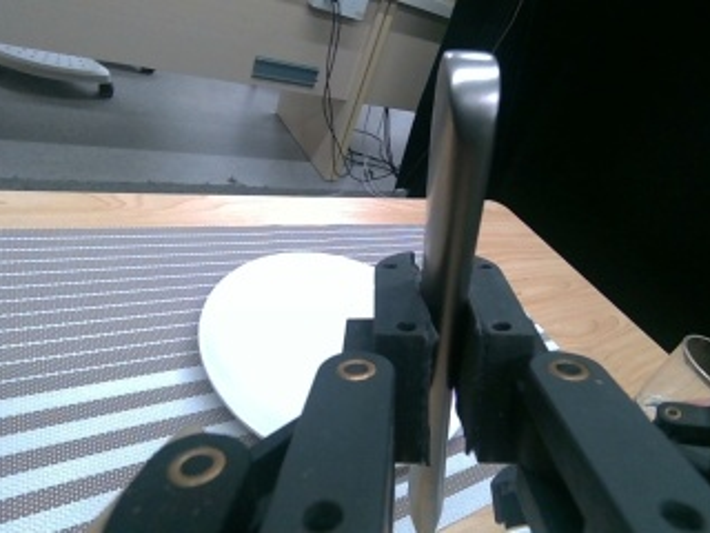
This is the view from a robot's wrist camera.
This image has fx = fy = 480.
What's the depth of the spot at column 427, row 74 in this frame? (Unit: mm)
1743 millimetres
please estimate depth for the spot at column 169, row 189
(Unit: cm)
149.2 centimetres
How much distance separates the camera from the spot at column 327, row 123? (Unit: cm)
180.7 centimetres
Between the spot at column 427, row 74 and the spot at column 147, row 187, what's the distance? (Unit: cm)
103.7 centimetres
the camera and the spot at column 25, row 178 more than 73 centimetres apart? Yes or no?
yes
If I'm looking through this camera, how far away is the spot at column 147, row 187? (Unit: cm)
146.4 centimetres
